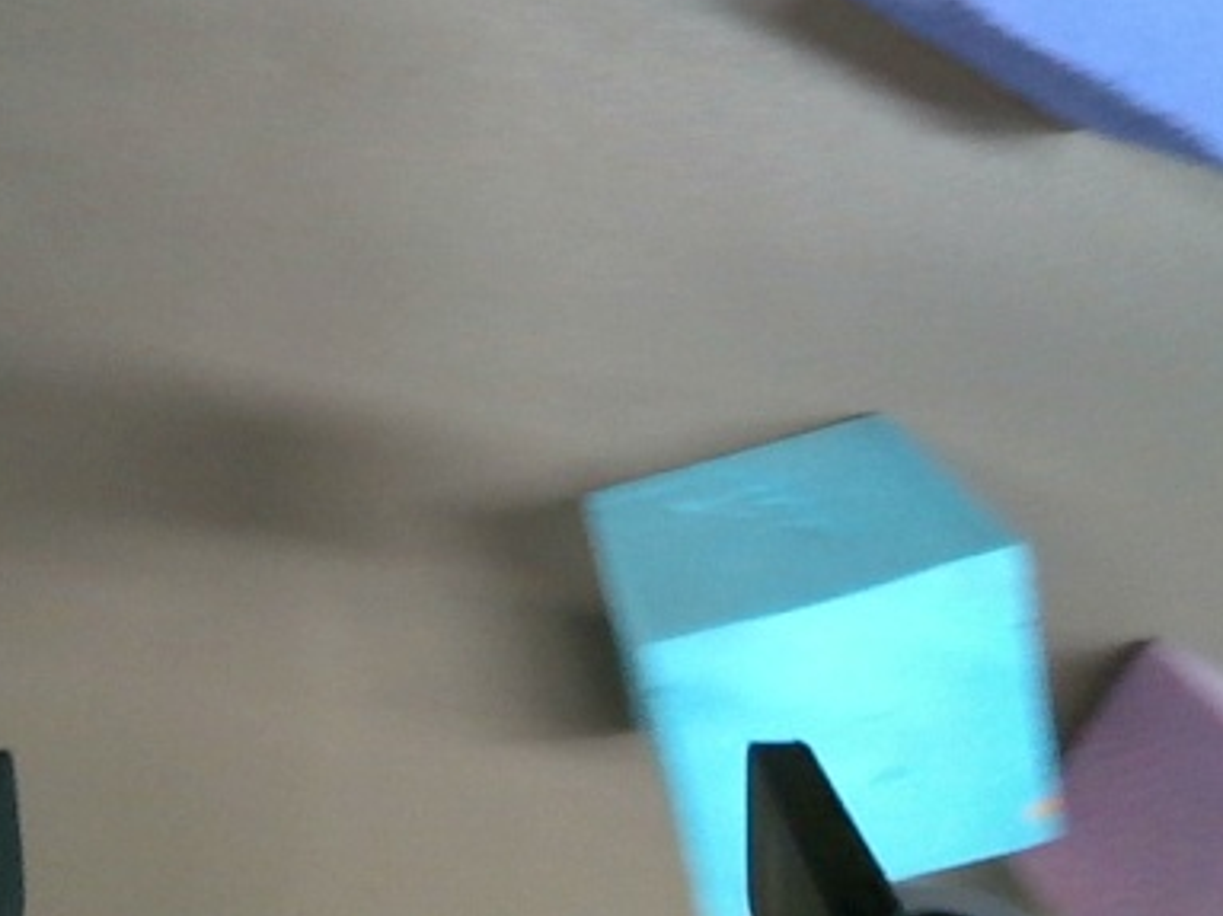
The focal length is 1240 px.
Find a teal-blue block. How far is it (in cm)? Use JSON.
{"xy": [819, 592], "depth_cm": 19.6}
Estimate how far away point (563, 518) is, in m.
0.249
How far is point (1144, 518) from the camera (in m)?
0.258
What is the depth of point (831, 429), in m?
0.247
